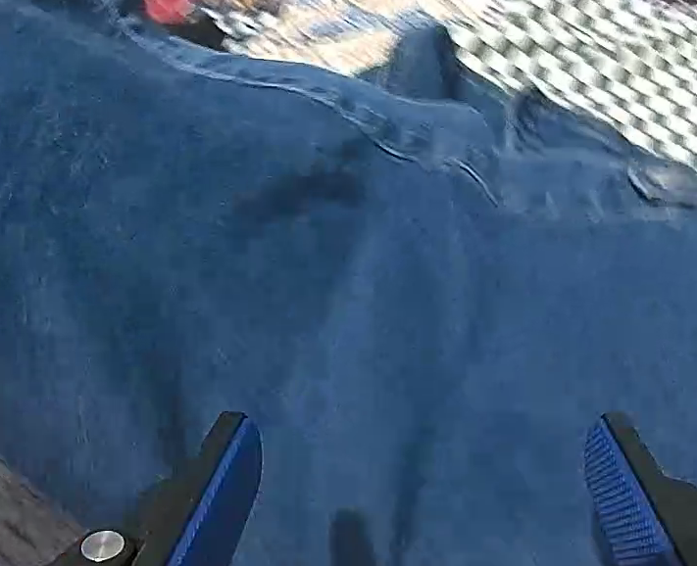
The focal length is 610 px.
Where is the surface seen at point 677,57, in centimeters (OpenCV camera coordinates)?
(25.4, -17.9, 40.0)

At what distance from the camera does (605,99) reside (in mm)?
383

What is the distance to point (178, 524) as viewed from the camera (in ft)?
0.28

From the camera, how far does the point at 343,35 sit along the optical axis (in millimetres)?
382

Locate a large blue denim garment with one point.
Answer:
(436, 294)

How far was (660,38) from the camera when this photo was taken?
16.15 inches

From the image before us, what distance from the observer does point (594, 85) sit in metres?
0.39

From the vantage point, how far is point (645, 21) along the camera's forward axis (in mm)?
420

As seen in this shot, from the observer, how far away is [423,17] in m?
0.46

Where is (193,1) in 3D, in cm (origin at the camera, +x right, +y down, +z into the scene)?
(-14.8, -25.7, 50.3)

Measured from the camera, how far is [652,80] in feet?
1.28
